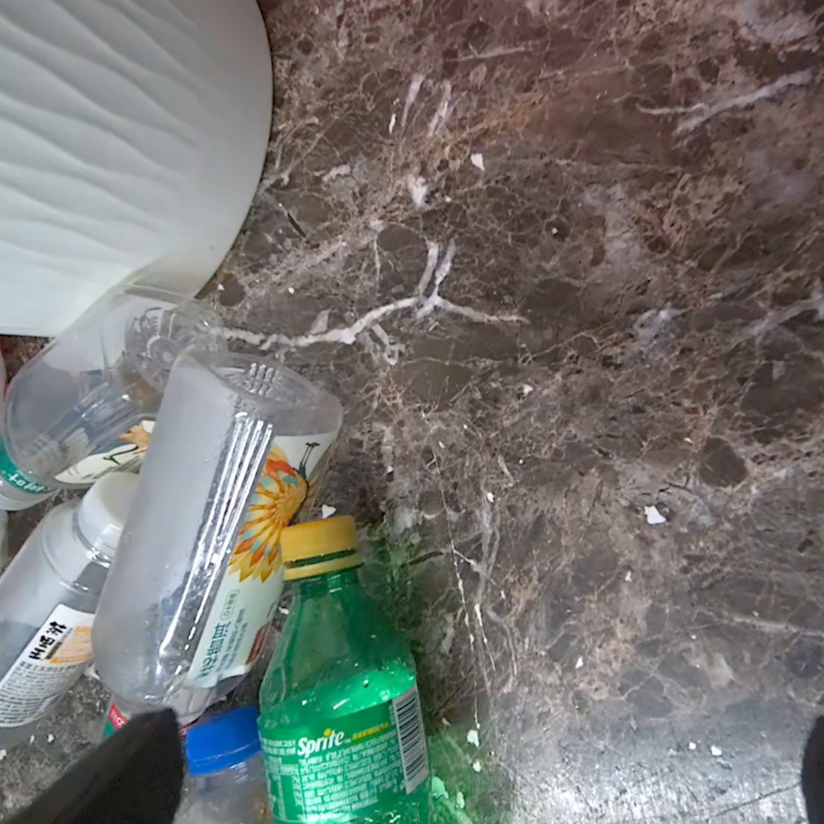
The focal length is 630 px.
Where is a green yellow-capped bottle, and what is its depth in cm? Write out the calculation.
Position in the image: (342, 732)
Endpoints: (262, 742), (421, 718)
Apparent size = √((421 − 262)² + (742 − 718)²) = 161 px
Actual size ≈ 5.7 cm
Distance from the camera = focal length × actual size ÷ apparent size = 630 × 5.7 ÷ 161 = 22.3 cm
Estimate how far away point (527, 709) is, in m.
0.254
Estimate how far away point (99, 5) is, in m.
0.231
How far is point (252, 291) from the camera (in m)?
0.323
